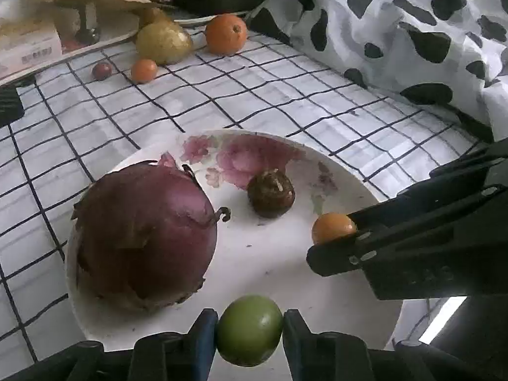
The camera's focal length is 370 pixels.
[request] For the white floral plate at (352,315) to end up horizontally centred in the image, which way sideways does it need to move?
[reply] left
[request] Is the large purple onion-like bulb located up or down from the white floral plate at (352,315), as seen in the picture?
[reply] up
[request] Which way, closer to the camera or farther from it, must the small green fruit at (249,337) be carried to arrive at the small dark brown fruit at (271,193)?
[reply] farther
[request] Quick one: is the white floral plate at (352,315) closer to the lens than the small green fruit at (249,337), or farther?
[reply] farther
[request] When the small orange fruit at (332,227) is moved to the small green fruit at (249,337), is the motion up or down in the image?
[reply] down
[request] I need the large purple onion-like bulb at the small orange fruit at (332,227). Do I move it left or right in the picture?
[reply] right
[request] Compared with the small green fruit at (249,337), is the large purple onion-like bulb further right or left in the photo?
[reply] left
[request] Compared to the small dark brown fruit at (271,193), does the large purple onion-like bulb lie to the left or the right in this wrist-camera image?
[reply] left
